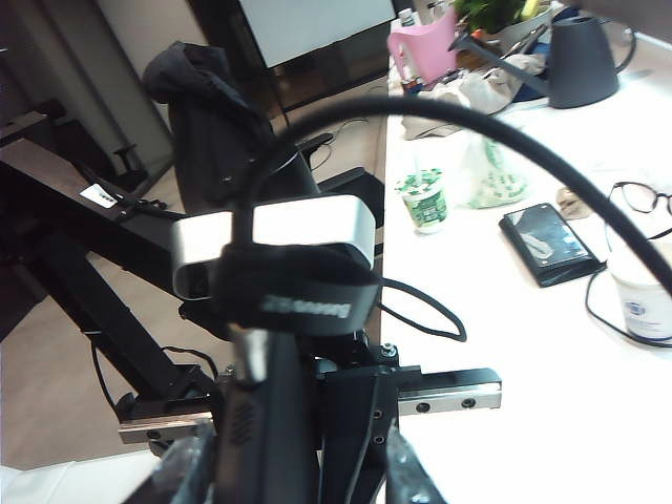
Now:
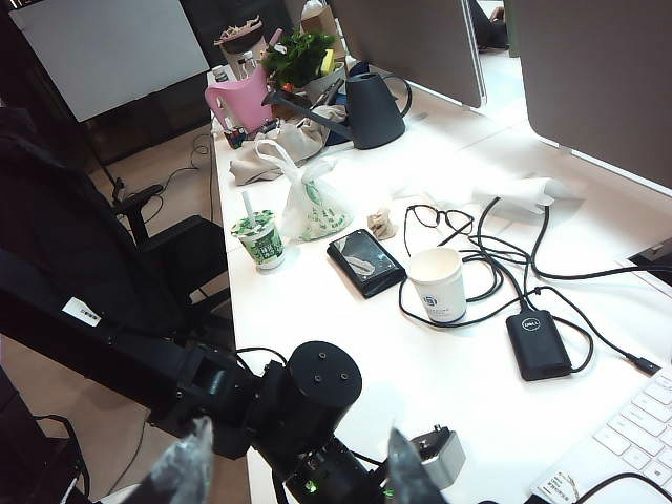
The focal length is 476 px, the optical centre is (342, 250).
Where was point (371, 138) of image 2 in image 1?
[572, 95]
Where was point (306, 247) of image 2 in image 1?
[474, 215]
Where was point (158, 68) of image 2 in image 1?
[345, 16]
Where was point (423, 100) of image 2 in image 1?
[650, 53]
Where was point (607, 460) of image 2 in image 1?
out of view
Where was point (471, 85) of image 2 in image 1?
out of view
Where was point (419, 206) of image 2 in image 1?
[630, 184]
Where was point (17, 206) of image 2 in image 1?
[205, 140]
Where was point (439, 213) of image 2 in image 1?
[658, 196]
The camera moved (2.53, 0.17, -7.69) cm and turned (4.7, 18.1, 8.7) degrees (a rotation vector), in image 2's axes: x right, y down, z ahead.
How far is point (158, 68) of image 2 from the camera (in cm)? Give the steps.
Same point in image 1: (345, 16)
Lens distortion: small
With the camera's turn undone = (345, 16) rotated by (-4.7, -18.1, -8.7) degrees = (159, 64)
Parallax in y = 64 - 68 = -4 px, too small to triangulate
Depth ~ 424.6 cm
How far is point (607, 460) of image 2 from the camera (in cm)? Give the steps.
Same point in image 1: out of view, so can't triangulate
Depth ~ 44.2 cm
